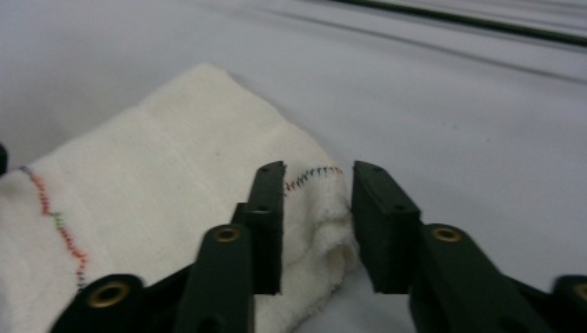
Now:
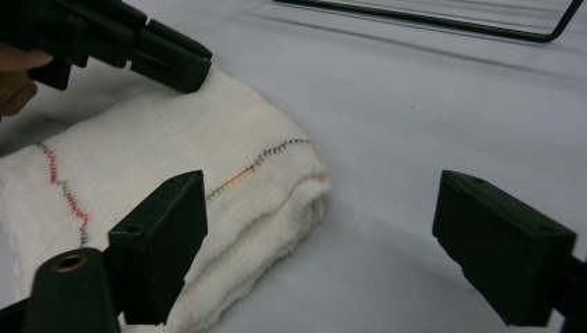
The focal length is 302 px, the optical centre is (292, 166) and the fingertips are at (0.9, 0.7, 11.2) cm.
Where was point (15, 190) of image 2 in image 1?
[3, 224]
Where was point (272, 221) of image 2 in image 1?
[297, 272]
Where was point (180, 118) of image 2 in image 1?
[186, 139]
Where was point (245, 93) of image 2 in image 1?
[263, 110]
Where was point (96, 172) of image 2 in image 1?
[92, 203]
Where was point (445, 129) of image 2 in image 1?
[493, 156]
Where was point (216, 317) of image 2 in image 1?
out of view
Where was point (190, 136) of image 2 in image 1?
[200, 162]
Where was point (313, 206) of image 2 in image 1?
[344, 254]
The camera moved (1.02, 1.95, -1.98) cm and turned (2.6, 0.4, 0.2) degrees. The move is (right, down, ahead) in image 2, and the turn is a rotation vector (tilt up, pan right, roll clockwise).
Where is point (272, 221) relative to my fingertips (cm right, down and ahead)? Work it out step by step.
Match in image 1: (297, 272)
Lens distortion: small
Without the rotation = (297, 272) rotated by (-2.6, -0.4, -0.2) degrees = (295, 288)
Disparity in y = 288 - 221 = 67 px
Pixels from centre = 288 - 166 = 122 px
Depth = (focal length * move down - pixels from centre * move ahead) / disparity = (302 * 1.95 - 122 * (-1.98)) / 67 = (588.9 - (-241.56)) / 67 = 830.46 / 67 = 12.4 cm
Right of the camera = (x - centre x) * depth / focal length = (272 - 292) * 12.4 / 302 = -0.8 cm
Down from the camera = (y - centre y) * depth / focal length = (221 - 166) * 12.4 / 302 = 2.3 cm
From the fingertips = (right, down, depth) - fingertips = (-0.8, 2.3, 12.4) - (0.9, 0.7, 11.2) = (-1.7, 1.6, 1.2) cm
Between the fingers? no
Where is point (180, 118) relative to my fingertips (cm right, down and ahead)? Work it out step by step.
Match in image 1: (186, 139)
Lens distortion: small
Without the rotation = (186, 139) rotated by (-2.6, -0.4, -0.2) degrees = (184, 153)
Disparity in y = 153 - 118 = 35 px
Pixels from centre = 153 - 166 = -13 px
Depth = (focal length * move down - pixels from centre * move ahead) / disparity = (302 * 1.95 - (-13) * (-1.98)) / 35 = (588.9 - 25.74) / 35 = 563.16 / 35 = 16.1 cm
Right of the camera = (x - centre x) * depth / focal length = (180 - 292) * 16.1 / 302 = -6.0 cm
Down from the camera = (y - centre y) * depth / focal length = (118 - 166) * 16.1 / 302 = -2.6 cm
From the fingertips = (right, down, depth) - fingertips = (-6.0, -2.6, 16.1) - (0.9, 0.7, 11.2) = (-6.9, -3.3, 4.9) cm
Between the fingers? no
